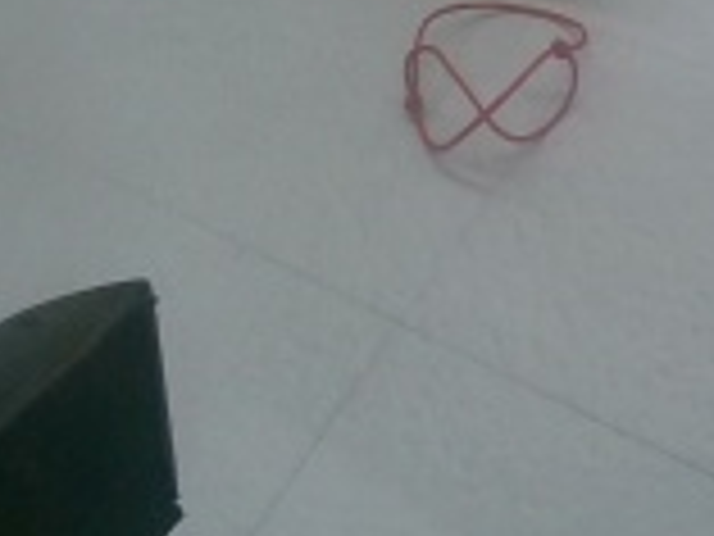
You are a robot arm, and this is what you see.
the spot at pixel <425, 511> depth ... 0.198 m
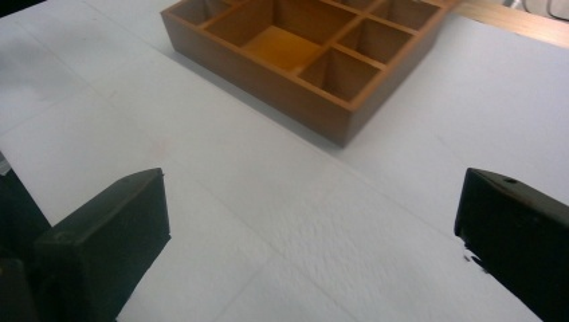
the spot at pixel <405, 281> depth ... 0.207 m
